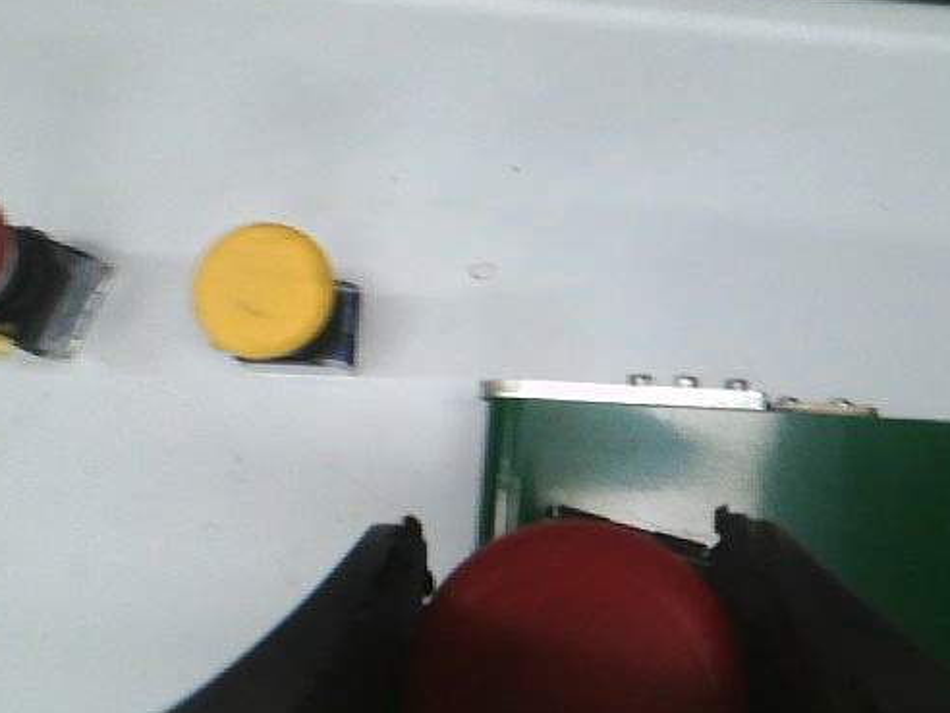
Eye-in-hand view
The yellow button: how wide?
1.4 inches
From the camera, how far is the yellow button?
10.2 inches
